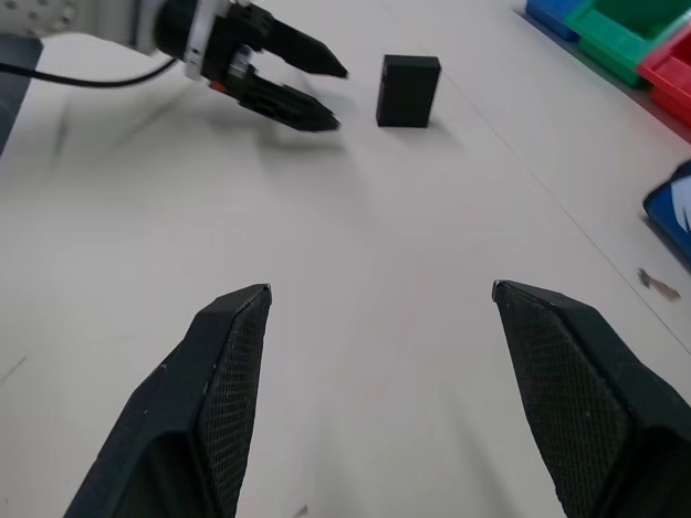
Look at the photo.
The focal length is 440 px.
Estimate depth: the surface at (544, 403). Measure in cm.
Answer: Somewhere near 8.0 cm.
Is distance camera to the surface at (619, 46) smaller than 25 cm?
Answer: no
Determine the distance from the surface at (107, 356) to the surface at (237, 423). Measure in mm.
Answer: Roughly 170 mm in a straight line.
